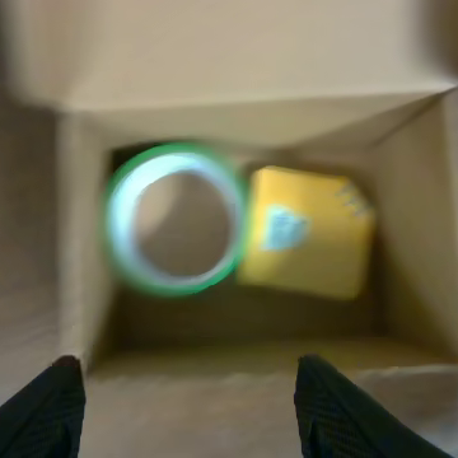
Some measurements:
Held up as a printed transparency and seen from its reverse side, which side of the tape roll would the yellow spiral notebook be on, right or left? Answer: left
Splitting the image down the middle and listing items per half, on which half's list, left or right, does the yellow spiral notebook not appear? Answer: left
